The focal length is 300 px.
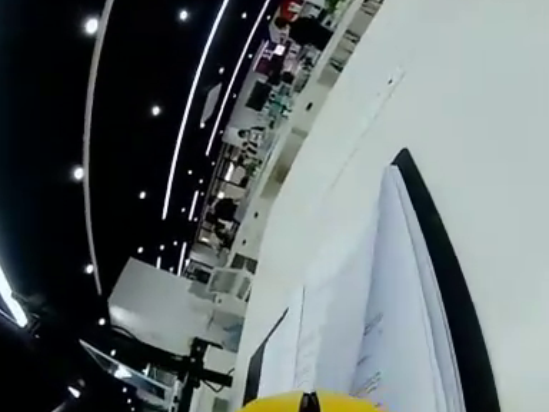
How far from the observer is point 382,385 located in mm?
142

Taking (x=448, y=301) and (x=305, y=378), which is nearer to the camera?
(x=448, y=301)

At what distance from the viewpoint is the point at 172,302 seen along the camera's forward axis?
460.4cm

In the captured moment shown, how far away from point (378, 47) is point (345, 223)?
45.1 centimetres

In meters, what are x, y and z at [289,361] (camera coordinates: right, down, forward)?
(0.015, 0.178, 0.315)

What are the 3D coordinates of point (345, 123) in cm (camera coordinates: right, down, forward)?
(13.1, -16.2, 55.7)

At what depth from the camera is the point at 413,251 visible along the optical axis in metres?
0.18

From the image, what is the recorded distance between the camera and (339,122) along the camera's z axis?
2.017ft

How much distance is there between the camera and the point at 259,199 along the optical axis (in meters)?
2.89

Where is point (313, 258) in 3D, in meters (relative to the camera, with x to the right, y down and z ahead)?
(0.055, 0.072, 0.413)

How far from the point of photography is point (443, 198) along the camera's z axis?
7.07 inches

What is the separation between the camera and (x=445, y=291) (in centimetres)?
13.9

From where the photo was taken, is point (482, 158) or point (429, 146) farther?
point (429, 146)

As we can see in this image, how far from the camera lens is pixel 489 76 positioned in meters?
0.17

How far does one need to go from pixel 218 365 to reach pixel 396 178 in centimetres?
223.6

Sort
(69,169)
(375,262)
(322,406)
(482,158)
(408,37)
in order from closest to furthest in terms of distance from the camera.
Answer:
(322,406) → (482,158) → (375,262) → (408,37) → (69,169)

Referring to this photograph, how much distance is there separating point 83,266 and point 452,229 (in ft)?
14.97

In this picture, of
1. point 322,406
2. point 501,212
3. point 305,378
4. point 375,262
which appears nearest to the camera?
point 322,406

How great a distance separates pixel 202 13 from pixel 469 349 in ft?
16.93

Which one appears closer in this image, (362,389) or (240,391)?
(362,389)

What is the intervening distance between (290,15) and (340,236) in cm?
702.2

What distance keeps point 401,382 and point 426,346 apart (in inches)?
0.99

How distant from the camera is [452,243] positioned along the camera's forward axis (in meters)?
0.15
